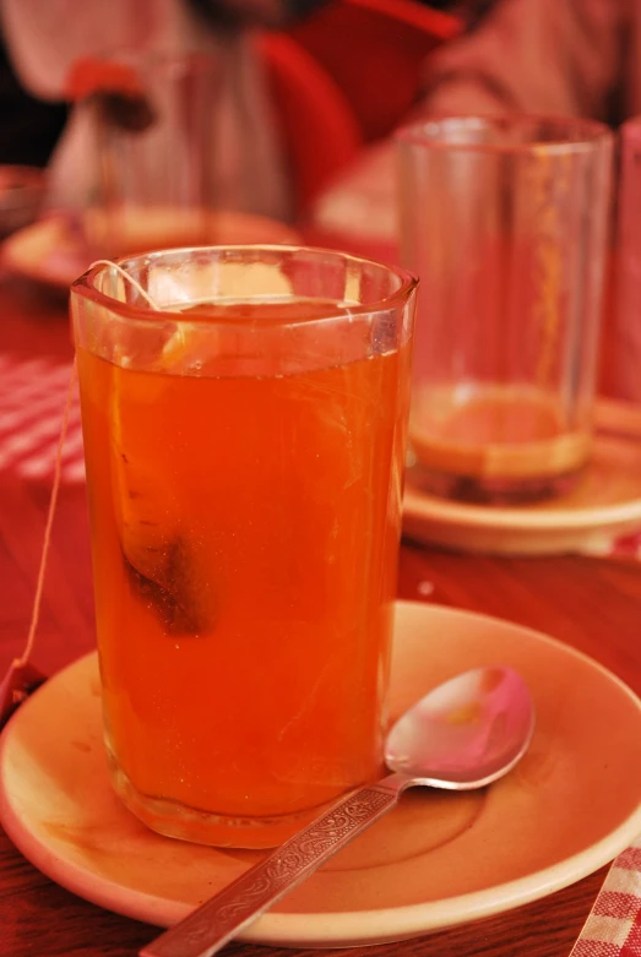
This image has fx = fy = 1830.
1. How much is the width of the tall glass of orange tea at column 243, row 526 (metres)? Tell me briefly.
0.059 metres, roughly.
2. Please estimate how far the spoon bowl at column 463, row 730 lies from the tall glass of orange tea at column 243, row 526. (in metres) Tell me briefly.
0.078 metres
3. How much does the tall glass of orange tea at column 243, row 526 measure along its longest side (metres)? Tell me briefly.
around 0.116 metres
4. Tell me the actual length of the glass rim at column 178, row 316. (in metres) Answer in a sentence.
That's around 0.065 metres.
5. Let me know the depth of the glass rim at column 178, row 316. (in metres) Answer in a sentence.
I'd estimate 0.332 metres.
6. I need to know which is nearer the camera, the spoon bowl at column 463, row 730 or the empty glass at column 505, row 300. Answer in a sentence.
The spoon bowl is nearer the lens.
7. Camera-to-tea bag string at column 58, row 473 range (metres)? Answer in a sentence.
The camera is 0.379 metres from the tea bag string at column 58, row 473.
